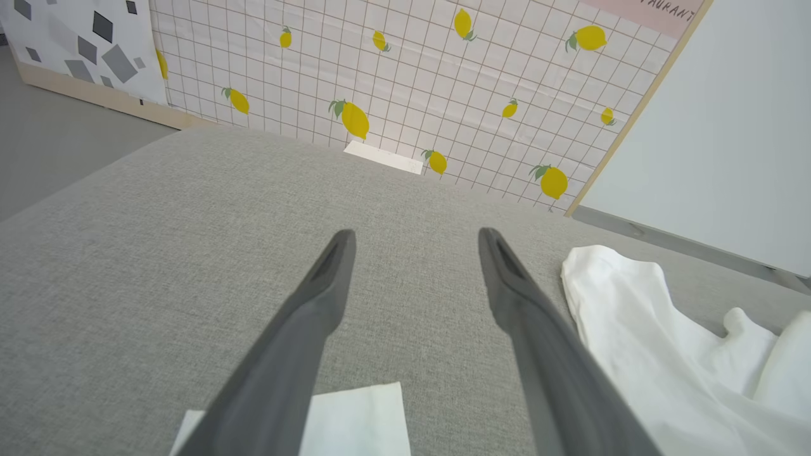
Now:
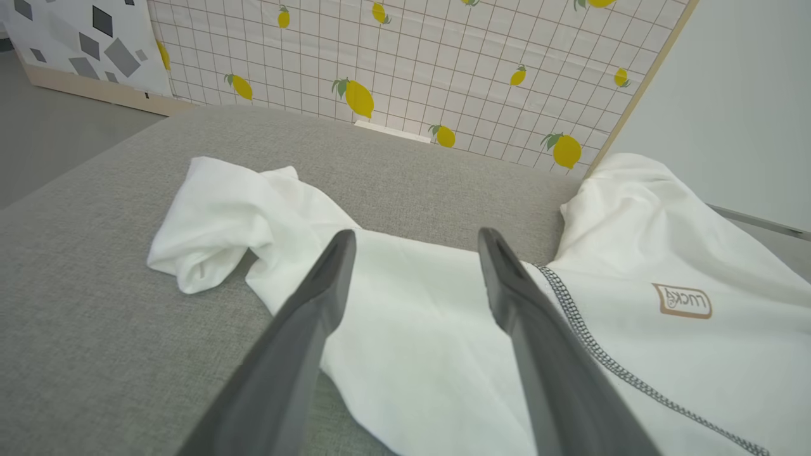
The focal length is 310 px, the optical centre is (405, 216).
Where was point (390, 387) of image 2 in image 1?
[375, 435]
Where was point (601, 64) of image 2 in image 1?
[589, 103]
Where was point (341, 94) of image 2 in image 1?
[337, 114]
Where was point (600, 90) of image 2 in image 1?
[588, 127]
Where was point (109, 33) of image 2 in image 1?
[108, 39]
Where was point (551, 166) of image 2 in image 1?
[538, 195]
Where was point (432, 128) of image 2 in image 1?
[425, 152]
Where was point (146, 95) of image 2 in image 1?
[140, 101]
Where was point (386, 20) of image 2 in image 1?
[386, 48]
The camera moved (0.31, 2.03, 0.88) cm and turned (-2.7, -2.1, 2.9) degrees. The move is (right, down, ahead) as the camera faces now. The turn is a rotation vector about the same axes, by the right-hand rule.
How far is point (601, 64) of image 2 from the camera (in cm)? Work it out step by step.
Same point in image 1: (589, 103)
Lens distortion: small
Without the rotation = (589, 103) rotated by (2.7, 2.1, -2.9) degrees = (602, 73)
Disparity in y = 73 - 64 = 9 px, too small to triangulate
Depth by eye ~ 71.7 cm
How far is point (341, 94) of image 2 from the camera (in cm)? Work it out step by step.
Same point in image 1: (337, 114)
Lens distortion: small
Without the rotation = (337, 114) rotated by (2.7, 2.1, -2.9) degrees = (342, 102)
Disparity in y = 102 - 94 = 8 px, too small to triangulate
Depth by eye ~ 84.7 cm
